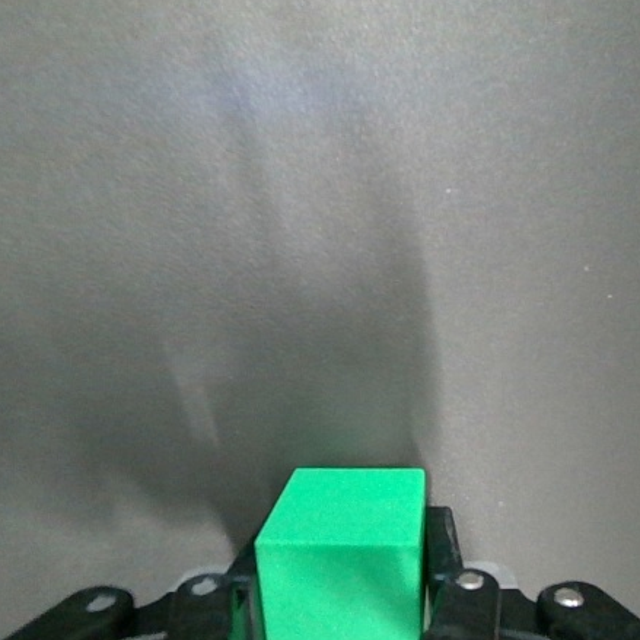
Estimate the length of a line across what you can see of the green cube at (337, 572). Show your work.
Physical span ~ 3.6 cm
Edge pixels: (256, 572), (421, 574)
Span in the image = sqrt((421 - 256)**2 + (574 - 572)**2) = 165 px
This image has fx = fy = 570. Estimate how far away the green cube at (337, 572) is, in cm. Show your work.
Distance = focal length * physical span / span in the image = 570 * 3.6 / 165 = 12.4 cm
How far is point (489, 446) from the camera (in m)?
0.17
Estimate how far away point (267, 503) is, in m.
0.16
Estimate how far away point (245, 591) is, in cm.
11.9
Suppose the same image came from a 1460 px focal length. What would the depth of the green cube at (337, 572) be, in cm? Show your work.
Distance = focal length * physical span / span in the image = 1460 * 3.6 / 165 = 31.9 cm
